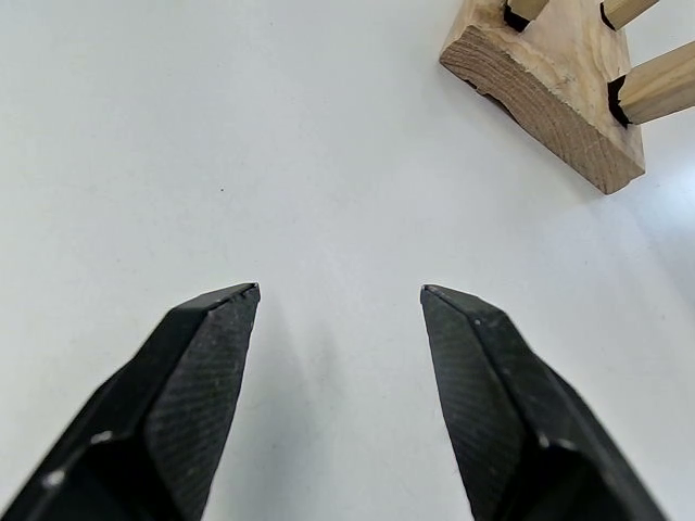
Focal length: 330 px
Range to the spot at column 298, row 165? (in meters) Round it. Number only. 0.14
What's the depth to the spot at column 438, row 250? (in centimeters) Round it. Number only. 16
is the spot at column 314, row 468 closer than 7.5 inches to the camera Yep
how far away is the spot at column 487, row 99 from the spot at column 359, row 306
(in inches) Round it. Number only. 6
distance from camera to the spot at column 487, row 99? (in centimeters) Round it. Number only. 20
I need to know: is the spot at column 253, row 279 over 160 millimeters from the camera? Nope
